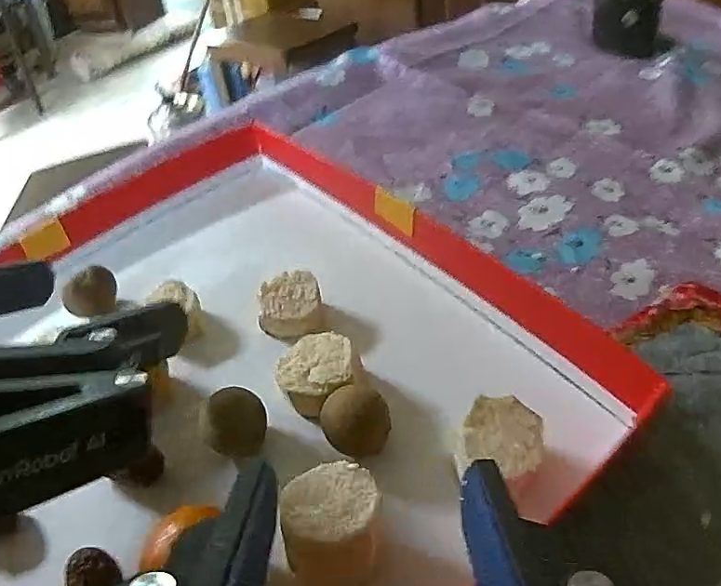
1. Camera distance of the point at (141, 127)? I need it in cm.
211.9 cm
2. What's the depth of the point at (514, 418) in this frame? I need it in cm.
16.3 cm
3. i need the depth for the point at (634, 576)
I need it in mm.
138 mm
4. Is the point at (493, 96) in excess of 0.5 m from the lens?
no
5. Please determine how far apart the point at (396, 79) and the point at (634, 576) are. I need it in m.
0.347 m
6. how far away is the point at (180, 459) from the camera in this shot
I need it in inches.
7.2 in
